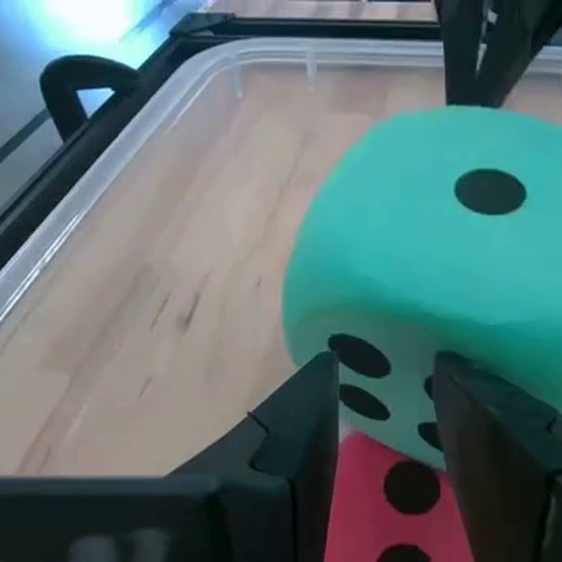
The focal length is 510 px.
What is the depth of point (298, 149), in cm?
43.9
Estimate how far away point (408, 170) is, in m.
0.127
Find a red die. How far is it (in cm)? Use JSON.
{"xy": [394, 515], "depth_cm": 14.9}
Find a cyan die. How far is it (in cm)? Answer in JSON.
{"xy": [473, 255], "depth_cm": 10.7}
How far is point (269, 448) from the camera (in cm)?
6.4
